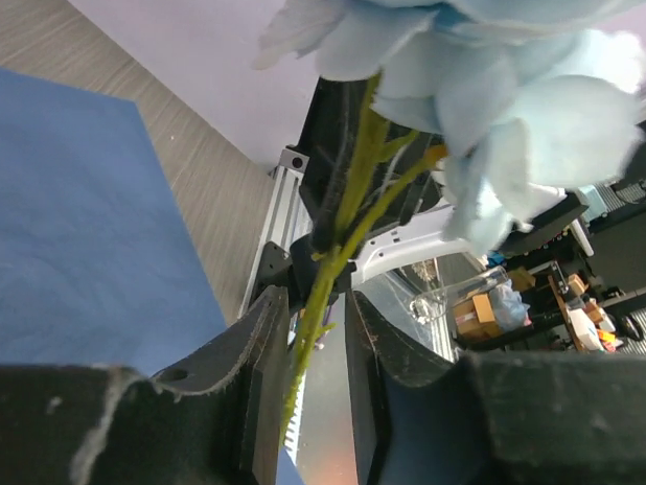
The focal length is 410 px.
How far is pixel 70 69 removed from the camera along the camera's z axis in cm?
52.1

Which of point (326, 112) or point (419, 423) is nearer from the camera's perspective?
point (419, 423)

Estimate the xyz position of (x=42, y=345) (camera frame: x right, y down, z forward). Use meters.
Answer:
(-0.243, 0.089, 0.352)

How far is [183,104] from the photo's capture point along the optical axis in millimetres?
666

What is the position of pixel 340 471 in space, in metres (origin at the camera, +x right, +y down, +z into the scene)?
(0.023, 0.304, 0.540)

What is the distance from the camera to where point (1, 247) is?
14.31 inches

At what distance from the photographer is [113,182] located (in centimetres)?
48.8

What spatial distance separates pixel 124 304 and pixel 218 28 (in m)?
0.44

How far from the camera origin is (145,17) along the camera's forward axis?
2.003ft

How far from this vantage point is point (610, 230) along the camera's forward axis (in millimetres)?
4126

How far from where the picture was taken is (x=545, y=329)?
9.605 feet

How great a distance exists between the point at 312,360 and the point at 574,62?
0.56 metres

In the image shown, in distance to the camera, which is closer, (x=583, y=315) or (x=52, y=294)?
(x=52, y=294)

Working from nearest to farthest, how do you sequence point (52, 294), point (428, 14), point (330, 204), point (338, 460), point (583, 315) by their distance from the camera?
1. point (428, 14)
2. point (330, 204)
3. point (52, 294)
4. point (338, 460)
5. point (583, 315)

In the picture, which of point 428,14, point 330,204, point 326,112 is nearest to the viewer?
point 428,14

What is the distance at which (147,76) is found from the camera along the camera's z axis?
0.63 metres

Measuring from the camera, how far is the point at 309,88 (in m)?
0.68

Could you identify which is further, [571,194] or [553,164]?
[571,194]

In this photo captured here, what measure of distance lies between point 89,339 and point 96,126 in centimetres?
27.3

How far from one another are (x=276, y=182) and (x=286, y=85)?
0.571ft

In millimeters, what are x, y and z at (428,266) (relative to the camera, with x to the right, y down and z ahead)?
(283, 63, 1103)

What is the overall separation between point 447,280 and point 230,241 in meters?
0.76

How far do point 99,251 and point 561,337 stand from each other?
3.34 meters
